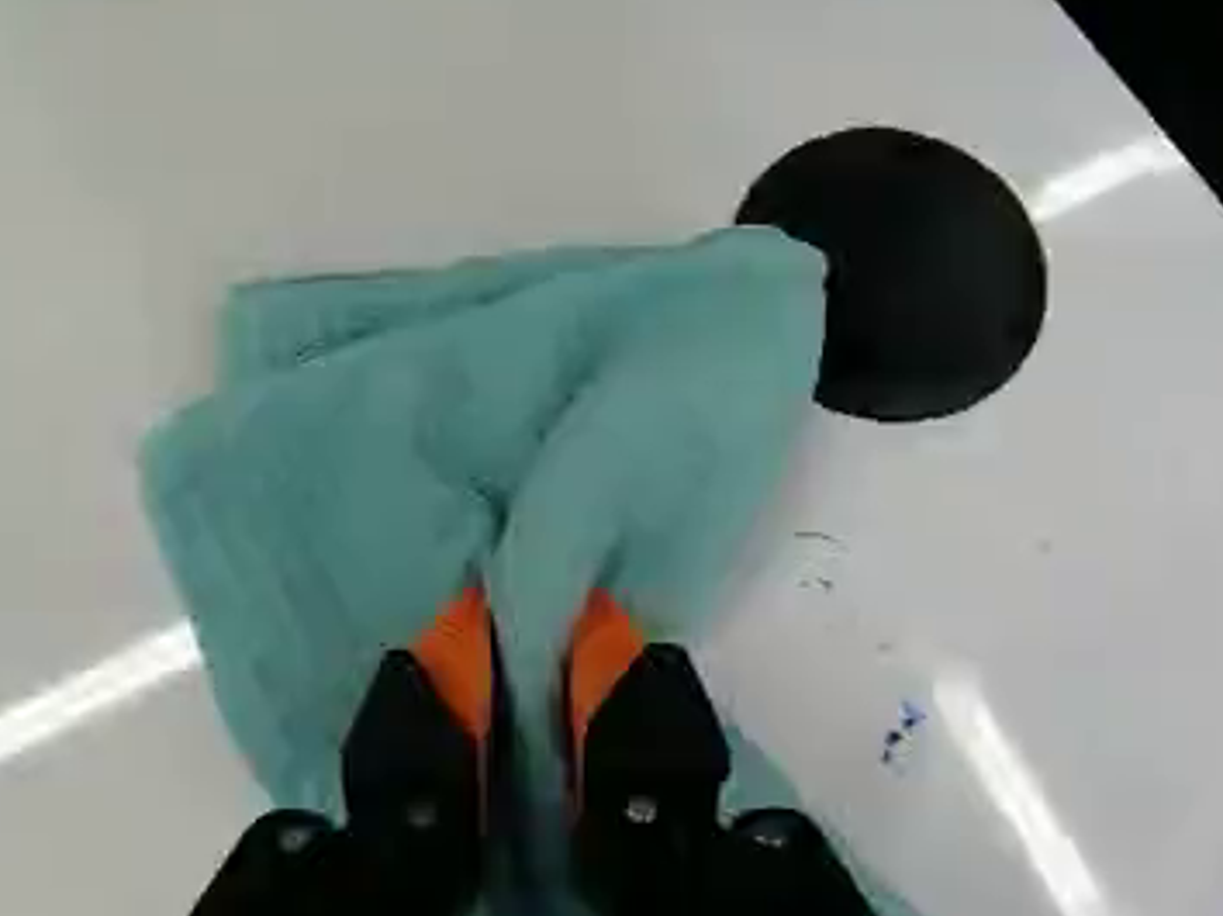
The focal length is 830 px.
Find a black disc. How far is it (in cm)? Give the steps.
Pixel: (931, 243)
Edge pixels: (846, 133), (966, 405)
Apparent size = √((966 − 846)² + (405 − 133)²) = 297 px
Real size ≈ 8.6 cm
Distance = focal length × real size ÷ apparent size = 830 × 8.6 ÷ 297 = 24.0 cm
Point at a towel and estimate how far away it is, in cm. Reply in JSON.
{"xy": [564, 423], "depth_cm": 18.0}
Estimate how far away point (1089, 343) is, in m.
0.226
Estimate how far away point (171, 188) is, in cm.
24.4
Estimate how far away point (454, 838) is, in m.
0.123
